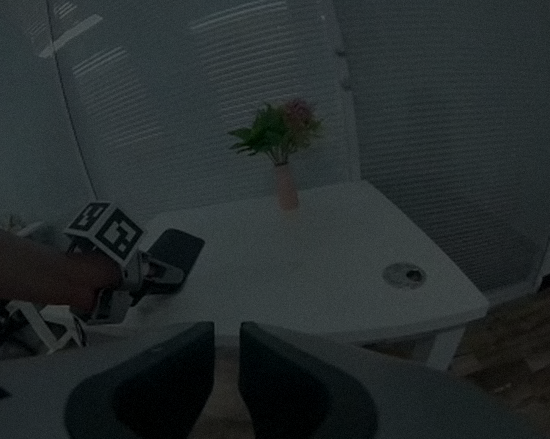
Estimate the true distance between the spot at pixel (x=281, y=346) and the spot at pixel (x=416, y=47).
Approximately 97.2 cm.
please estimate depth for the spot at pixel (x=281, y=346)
Approximately 8.6 cm.
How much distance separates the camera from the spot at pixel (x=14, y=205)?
Approximately 98.9 cm.
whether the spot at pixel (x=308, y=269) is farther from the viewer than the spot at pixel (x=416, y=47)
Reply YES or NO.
NO.
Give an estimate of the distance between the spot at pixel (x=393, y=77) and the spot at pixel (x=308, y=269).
Approximately 70.9 cm.
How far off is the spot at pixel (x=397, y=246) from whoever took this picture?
Approximately 43.8 cm.
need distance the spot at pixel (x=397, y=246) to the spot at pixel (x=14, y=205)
Approximately 197.8 cm.
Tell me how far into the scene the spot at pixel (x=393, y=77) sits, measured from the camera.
Approximately 70.0 cm.
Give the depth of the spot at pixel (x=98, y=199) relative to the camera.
Approximately 93.5 cm.
